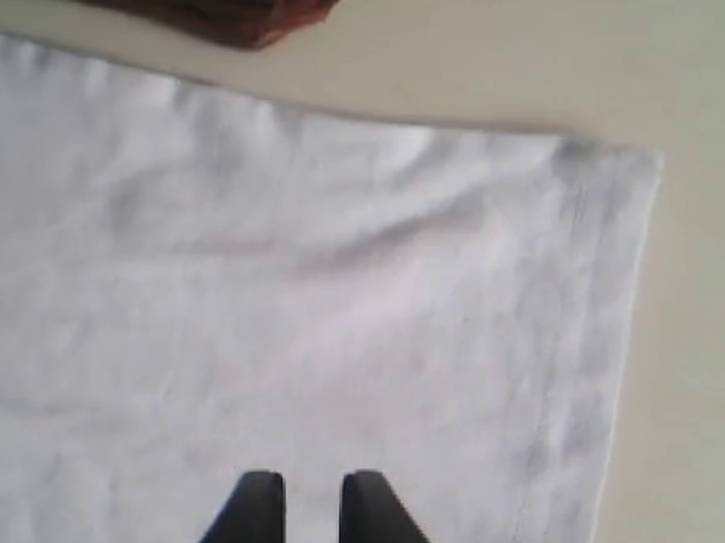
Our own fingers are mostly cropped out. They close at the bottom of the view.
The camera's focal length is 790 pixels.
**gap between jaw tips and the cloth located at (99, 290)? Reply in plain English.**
Distance from the claw tips to the cloth is estimated at 13.0 centimetres.

